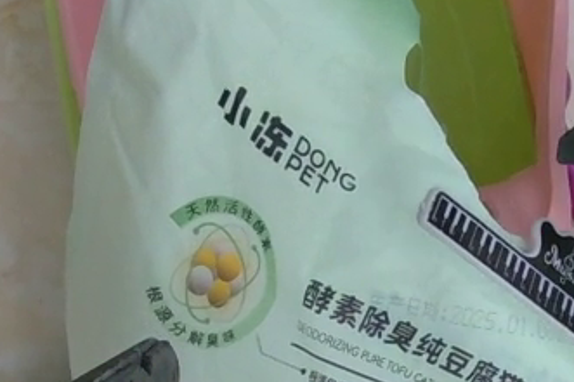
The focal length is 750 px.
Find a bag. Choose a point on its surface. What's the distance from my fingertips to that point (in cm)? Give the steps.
Where the fingertips would meet: at (390, 359), depth ≈ 14.9 cm
Bag: at (288, 243), depth ≈ 26.3 cm
Ahead = object depth - fingertip depth = 26.3 - 14.9 = 11.4 cm
Right of the fingertips ≈ -3.6 cm
Down from the fingertips ≈ -2.6 cm
Straight-line distance = √(ahead² + right² + down²) = √(11.4² + (-3.6)² + (-2.6)²) = 12.2 cm
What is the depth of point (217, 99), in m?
0.234
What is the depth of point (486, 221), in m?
0.311
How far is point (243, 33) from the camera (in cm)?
23.9
